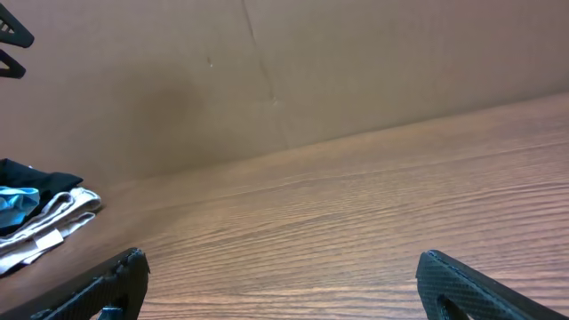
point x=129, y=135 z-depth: 68 centimeters
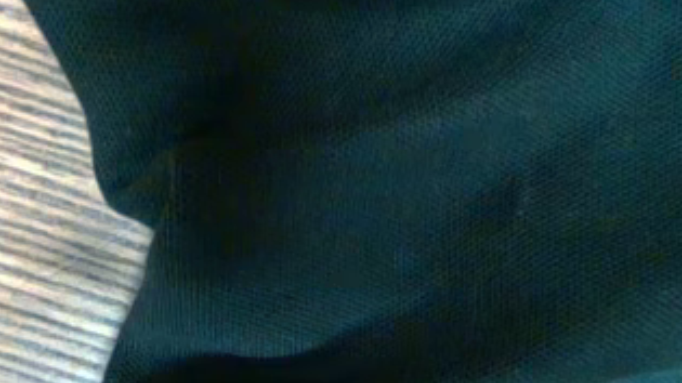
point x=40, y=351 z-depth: 13 centimeters
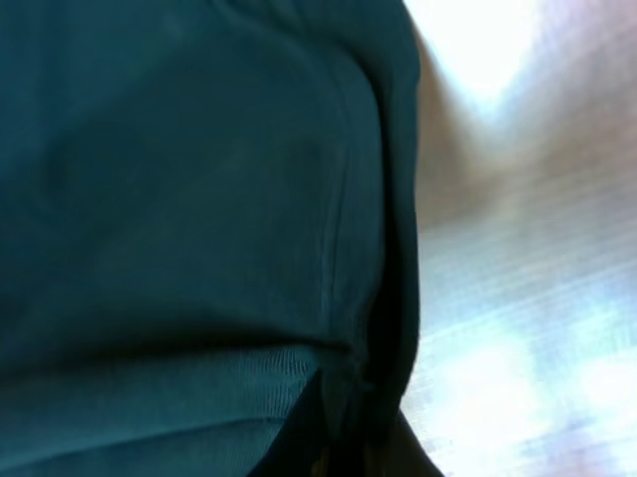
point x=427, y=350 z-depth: 28 centimeters
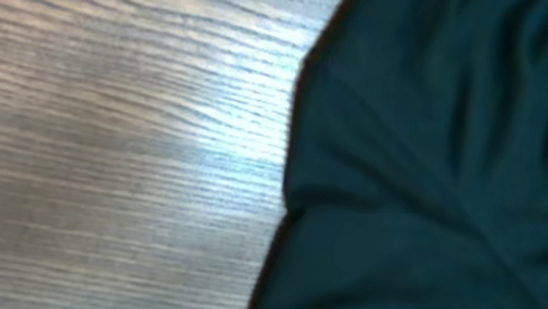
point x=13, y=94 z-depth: 23 centimeters
